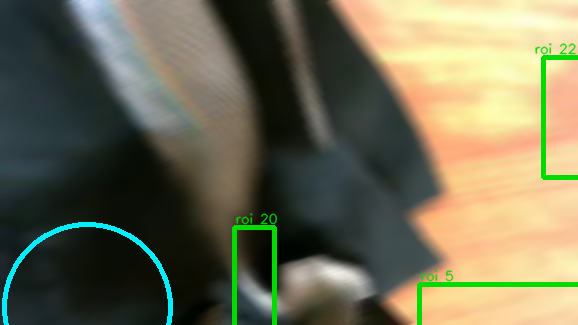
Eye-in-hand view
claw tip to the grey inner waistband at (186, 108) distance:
7.1 cm
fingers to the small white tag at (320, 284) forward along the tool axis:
4.5 cm
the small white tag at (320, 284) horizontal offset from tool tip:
1.2 cm right
